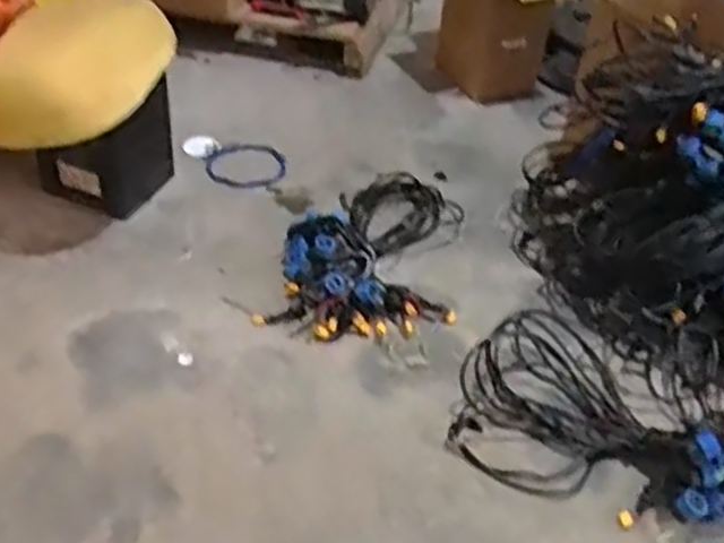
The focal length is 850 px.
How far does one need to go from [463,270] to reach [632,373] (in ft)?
1.080

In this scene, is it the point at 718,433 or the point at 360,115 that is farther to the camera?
the point at 360,115

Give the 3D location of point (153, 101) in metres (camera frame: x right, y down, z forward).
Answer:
(-0.352, -0.287, 1.440)

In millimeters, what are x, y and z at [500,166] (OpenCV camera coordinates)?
(269, -203, 1648)

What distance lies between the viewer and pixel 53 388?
117.6 cm

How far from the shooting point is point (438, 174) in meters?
1.647

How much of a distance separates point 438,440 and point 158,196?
0.709 metres

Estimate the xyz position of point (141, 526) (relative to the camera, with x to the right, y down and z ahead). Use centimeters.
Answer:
(-26.6, 30.9, 103.3)

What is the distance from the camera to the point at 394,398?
120.2cm

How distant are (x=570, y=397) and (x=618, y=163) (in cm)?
39.6

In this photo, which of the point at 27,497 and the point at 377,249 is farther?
the point at 377,249

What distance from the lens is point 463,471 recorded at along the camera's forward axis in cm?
112.5

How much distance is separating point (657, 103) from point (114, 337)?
87.5cm

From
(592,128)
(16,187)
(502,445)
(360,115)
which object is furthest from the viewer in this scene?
(360,115)

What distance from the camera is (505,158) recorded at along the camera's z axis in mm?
1666

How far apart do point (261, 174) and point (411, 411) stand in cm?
58.9

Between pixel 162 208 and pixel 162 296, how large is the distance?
0.811 feet

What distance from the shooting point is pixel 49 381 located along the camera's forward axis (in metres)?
1.187

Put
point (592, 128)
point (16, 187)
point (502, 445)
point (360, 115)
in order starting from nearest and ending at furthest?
point (502, 445) → point (592, 128) → point (16, 187) → point (360, 115)

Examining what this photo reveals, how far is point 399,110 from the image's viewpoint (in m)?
1.789

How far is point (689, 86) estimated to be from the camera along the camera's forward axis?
4.057ft

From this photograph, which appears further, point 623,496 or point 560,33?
point 560,33

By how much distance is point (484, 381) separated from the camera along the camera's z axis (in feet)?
3.920
